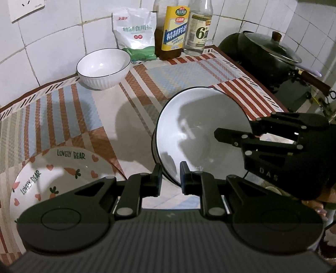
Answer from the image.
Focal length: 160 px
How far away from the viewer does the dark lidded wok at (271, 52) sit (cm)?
Estimated at 37.5 cm.

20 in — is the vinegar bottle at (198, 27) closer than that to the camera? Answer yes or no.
Yes

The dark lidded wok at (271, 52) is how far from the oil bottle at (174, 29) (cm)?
Somewhere around 31.3 cm.

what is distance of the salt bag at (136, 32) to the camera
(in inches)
Close to 12.9 in.

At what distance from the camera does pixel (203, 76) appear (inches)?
About 15.2 in from the camera.

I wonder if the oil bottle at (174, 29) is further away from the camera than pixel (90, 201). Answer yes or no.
Yes

